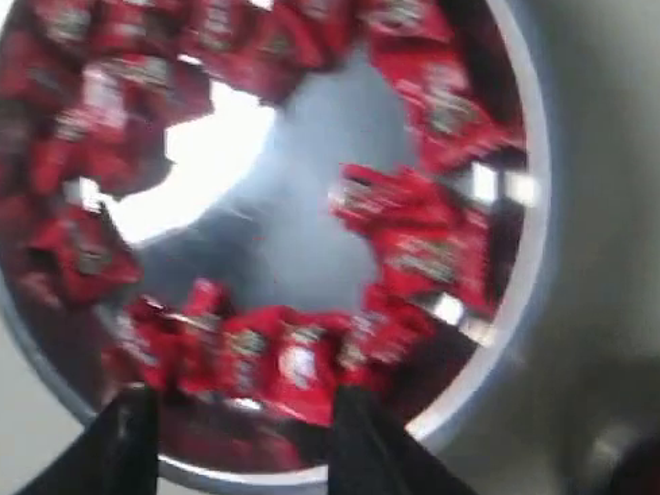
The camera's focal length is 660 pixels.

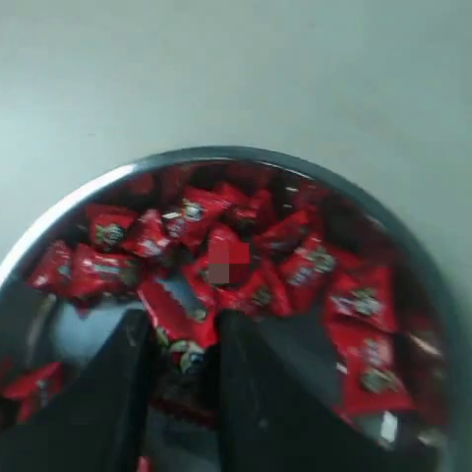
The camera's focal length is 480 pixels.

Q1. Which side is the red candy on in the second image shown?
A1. right

